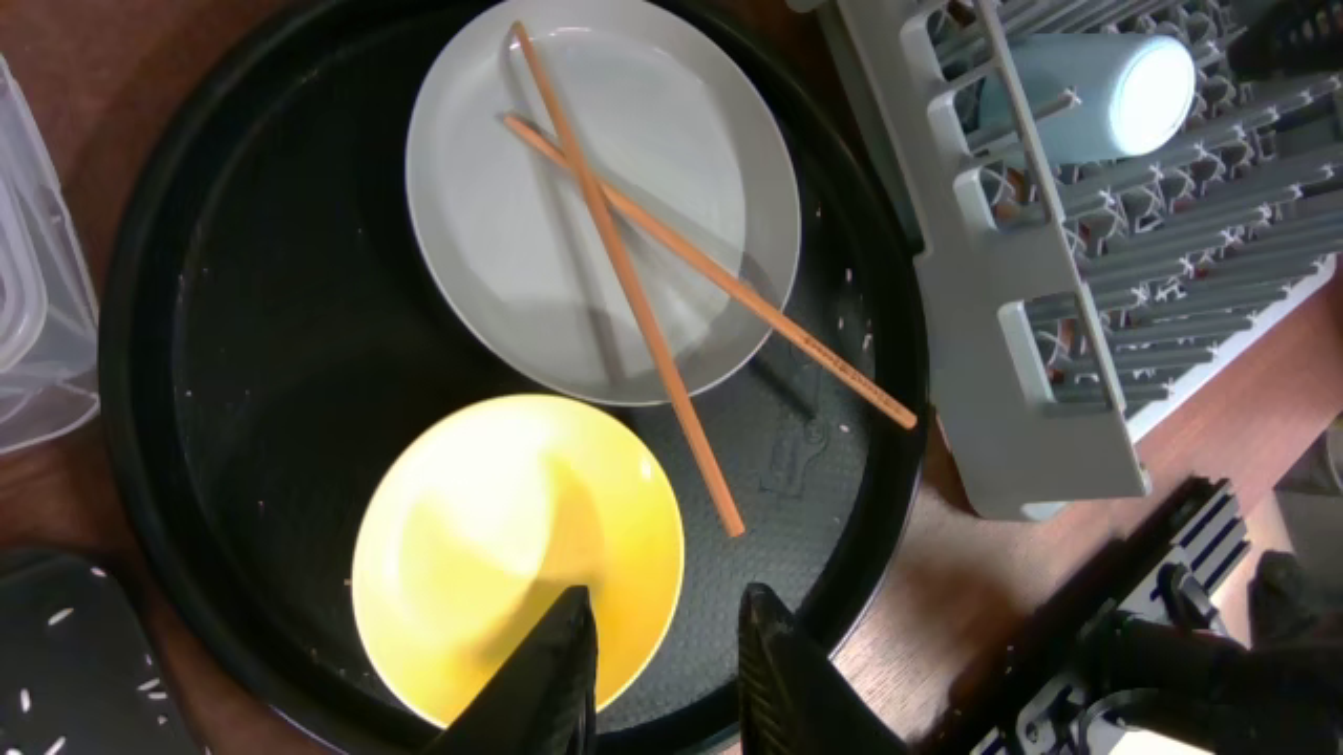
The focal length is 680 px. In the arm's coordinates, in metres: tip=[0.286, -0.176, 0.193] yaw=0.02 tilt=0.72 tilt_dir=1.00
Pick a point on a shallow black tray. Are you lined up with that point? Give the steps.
Shallow black tray: pixel (290, 353)
Where the gripper would land if it went straight down: (453, 517)
Error right in the picture ~ -0.062 m
Error up in the picture ~ 0.062 m
Picture right, in the arm's axes = (cos(yaw), sin(yaw)) = (cos(0.02), sin(0.02)) = (1.000, 0.020)
Picture up, in the arm's axes = (-sin(yaw), cos(yaw)) = (-0.020, 1.000)
Move = error right * picture right + error up * picture up = -0.062 * (1.000, 0.020) + 0.062 * (-0.020, 1.000) = (-0.063, 0.061) m
Goal = tip + move = (0.286, -0.176) + (-0.063, 0.061) = (0.223, -0.115) m
Distance to move = sqrt((-0.063)**2 + 0.061**2) = 0.088 m
Lined up (within 0.02 m)? 0.088 >= 0.02, so no
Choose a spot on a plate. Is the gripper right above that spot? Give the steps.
Plate: pixel (525, 510)
Where the gripper would land if it went straight down: (453, 517)
Error right in the picture ~ 0.029 m
Error up in the picture ~ 0.002 m
Picture right, in the arm's axes = (cos(yaw), sin(yaw)) = (cos(0.02), sin(0.02)) = (1.000, 0.020)
Picture up, in the arm's axes = (-sin(yaw), cos(yaw)) = (-0.020, 1.000)
Move = error right * picture right + error up * picture up = 0.029 * (1.000, 0.020) + 0.002 * (-0.020, 1.000) = (0.029, 0.003) m
Goal = tip + move = (0.286, -0.176) + (0.029, 0.003) = (0.315, -0.173) m
Distance to move = sqrt(0.029**2 + 0.003**2) = 0.029 m
Lined up (within 0.02 m)? 0.029 >= 0.02, so no
